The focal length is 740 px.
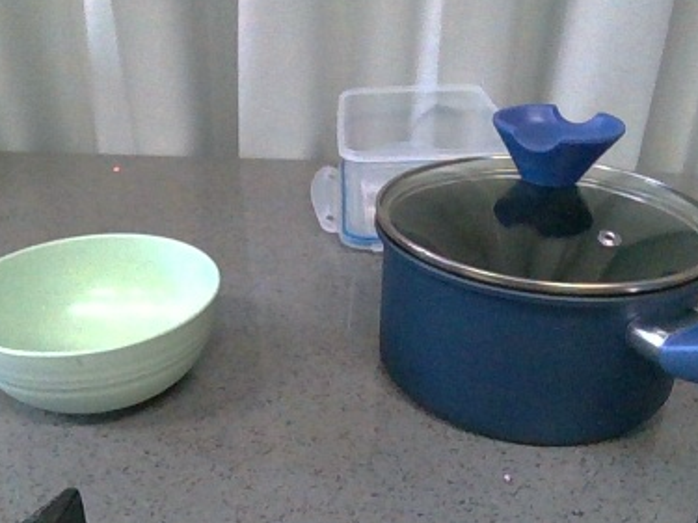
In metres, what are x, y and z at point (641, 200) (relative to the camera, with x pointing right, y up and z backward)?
(0.151, 0.031, -0.395)

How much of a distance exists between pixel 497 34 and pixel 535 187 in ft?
1.22

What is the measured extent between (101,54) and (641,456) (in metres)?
0.61

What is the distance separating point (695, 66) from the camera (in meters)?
0.72

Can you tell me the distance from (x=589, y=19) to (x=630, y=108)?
91 mm

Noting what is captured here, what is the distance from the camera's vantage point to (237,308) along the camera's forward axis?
1.543 feet

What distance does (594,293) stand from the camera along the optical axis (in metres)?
0.31

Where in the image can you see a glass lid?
[551,224]

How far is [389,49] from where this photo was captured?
2.384 feet

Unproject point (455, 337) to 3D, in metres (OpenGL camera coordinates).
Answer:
(0.048, -0.035, -0.338)

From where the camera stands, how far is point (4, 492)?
1.021ft

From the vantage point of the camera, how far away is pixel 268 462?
0.34 meters

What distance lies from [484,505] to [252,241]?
317 millimetres

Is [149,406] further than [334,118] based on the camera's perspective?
No

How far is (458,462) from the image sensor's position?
1.105 feet

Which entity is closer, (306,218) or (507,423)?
(507,423)

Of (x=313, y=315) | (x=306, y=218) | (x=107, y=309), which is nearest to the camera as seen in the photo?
(x=107, y=309)

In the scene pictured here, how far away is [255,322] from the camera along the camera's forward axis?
1.486ft

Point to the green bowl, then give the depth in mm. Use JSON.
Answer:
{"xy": [86, 322], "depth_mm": 423}
